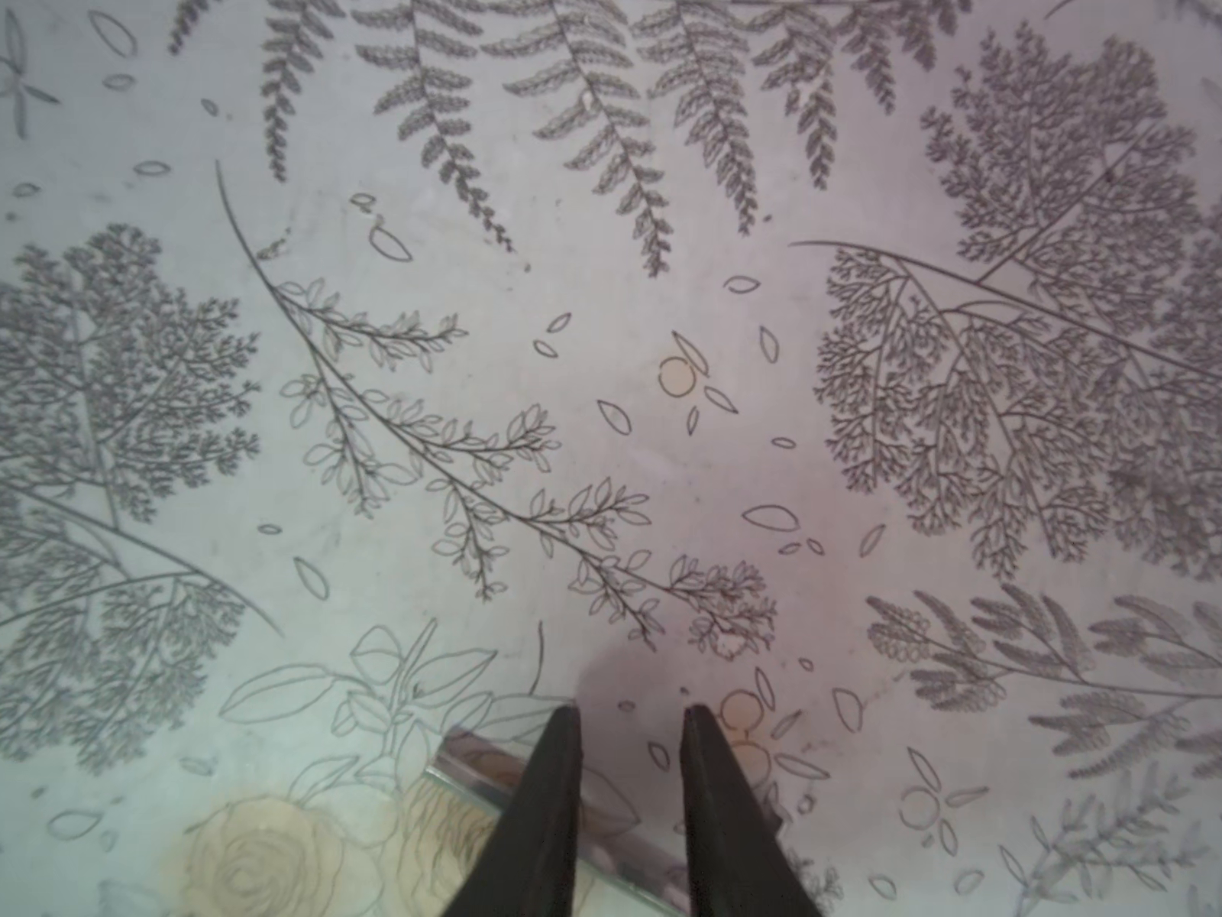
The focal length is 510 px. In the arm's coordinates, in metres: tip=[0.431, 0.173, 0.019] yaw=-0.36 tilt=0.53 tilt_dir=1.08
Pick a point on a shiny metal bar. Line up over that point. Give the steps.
Shiny metal bar: pixel (474, 766)
Going straight down, the gripper lands at: (624, 728)
Gap right in the image ≈ -0.028 m
Gap up in the image ≈ -0.006 m
Image right, in the arm's axes = (cos(yaw), sin(yaw)) = (cos(-0.36), sin(-0.36)) = (0.936, -0.352)
Image up, in the arm's axes = (-sin(yaw), cos(yaw)) = (0.352, 0.936)
Move = gap right × image right + gap up × image up = -0.028 × (0.936, -0.352) + (-0.006) × (0.352, 0.936) = (-0.028, 0.004) m
New position = tip + move = (0.431, 0.173) + (-0.028, 0.004) = (0.403, 0.177) m
Length of the move = √((-0.028)² + 0.004²) = 0.028 m
Lined up to begin with (within 0.02 m)? 0.028 ≥ 0.02, so no
